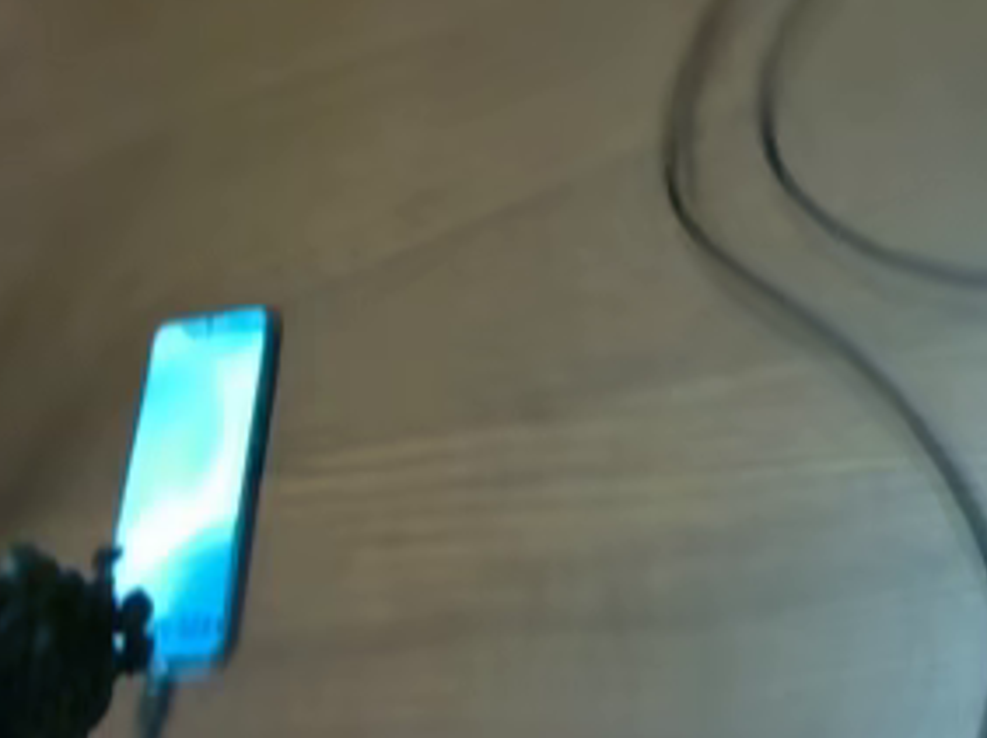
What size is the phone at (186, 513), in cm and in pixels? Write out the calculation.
True size: about 16.1 cm
Opposite edges: (163, 669), (217, 313)
Size in pixels = sqrt((217 - 163)^2 + (669 - 313)^2) = 360 px
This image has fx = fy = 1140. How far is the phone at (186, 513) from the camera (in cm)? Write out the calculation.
Depth = focal length * true size / size in pixels = 1140 * 16.1 / 360 = 51.0 cm
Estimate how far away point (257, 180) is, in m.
0.593
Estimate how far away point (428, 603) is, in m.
0.453
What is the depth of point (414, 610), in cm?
45.5
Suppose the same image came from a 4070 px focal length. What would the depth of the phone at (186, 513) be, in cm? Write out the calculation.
Depth = focal length * true size / size in pixels = 4070 * 16.1 / 360 = 182.0 cm
